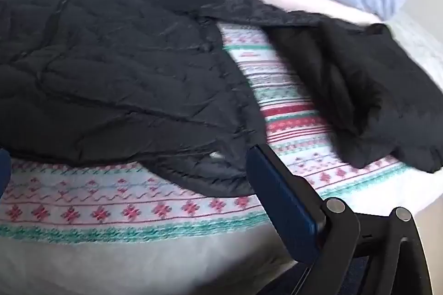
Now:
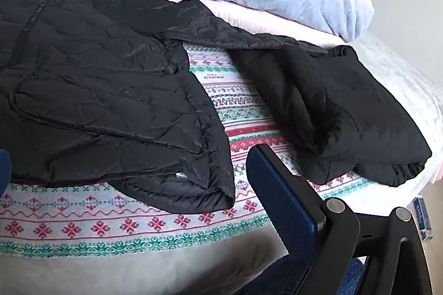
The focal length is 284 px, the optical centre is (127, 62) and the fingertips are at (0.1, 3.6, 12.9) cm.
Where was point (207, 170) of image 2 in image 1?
[244, 150]
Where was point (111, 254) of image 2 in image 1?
[141, 240]
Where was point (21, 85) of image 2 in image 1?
[50, 64]
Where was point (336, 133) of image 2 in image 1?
[377, 112]
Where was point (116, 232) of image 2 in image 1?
[147, 216]
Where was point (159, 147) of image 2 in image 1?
[194, 125]
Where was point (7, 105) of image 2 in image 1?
[33, 84]
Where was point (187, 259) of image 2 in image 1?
[221, 246]
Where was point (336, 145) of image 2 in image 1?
[377, 126]
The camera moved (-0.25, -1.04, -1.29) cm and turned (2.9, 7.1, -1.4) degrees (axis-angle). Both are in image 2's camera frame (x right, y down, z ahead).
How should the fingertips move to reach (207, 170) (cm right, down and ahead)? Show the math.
Match in image 1: (244, 150)
Lens distortion: too large to triangulate
Estimated depth ≈ 28.0 cm
Right of the camera ≈ 8.6 cm
Down from the camera ≈ 11.6 cm
From the fingertips = (right, down, depth) − fingertips = (8.6, 11.6, 28.0) − (0.1, 3.6, 12.9) = (8.5, 8.0, 15.1) cm
Between the fingers? no
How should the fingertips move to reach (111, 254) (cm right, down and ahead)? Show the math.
Match in image 1: (141, 240)
Lens distortion: too large to triangulate
Estimated depth ≈ 22.2 cm
Right of the camera ≈ -1.6 cm
Down from the camera ≈ 18.2 cm
From the fingertips = (right, down, depth) − fingertips = (-1.6, 18.2, 22.2) − (0.1, 3.6, 12.9) = (-1.7, 14.6, 9.3) cm
Between the fingers? no
